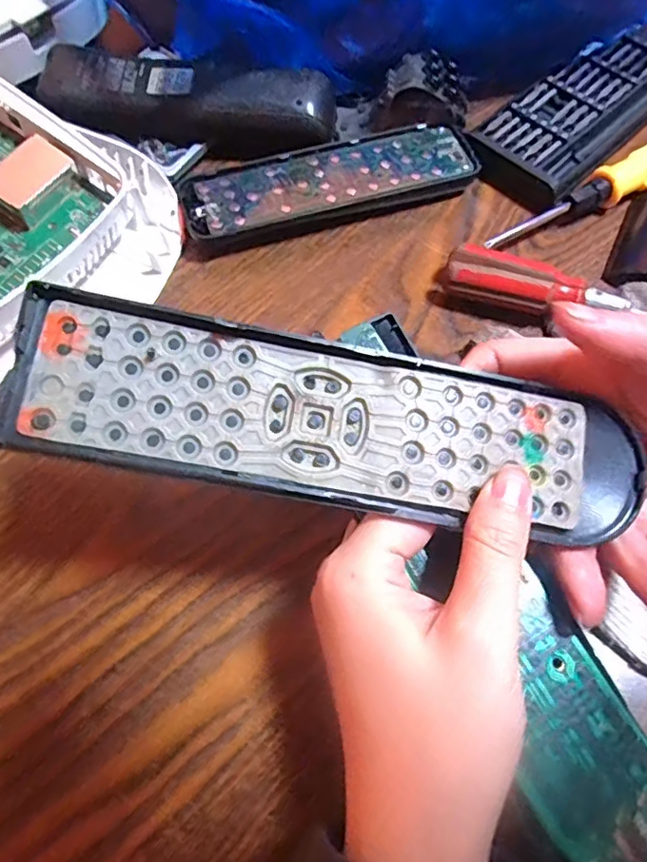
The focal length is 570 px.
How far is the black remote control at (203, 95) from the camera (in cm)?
30.4
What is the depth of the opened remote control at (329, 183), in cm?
30.1
